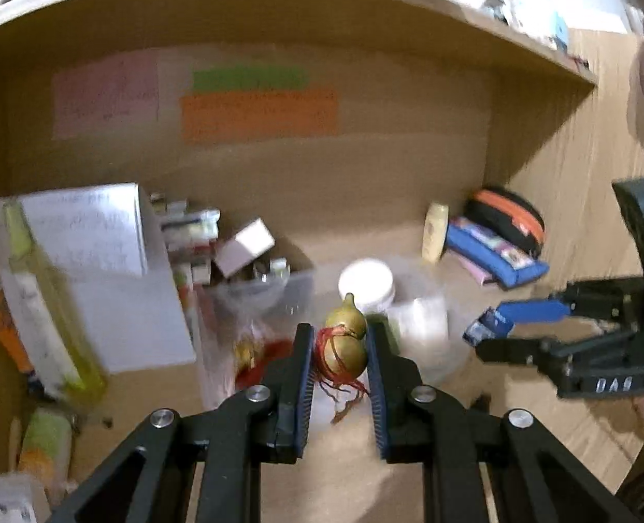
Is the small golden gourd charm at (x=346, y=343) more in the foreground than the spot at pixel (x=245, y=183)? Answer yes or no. Yes.
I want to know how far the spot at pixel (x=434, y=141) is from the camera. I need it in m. Estimated at 0.48 m.
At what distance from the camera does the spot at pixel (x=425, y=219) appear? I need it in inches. Depth: 22 in.
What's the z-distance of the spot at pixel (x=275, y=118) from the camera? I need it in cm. Close to 37 cm.
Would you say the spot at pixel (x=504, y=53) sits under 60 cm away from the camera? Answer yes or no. Yes.
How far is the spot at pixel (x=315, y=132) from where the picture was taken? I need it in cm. 40 cm.
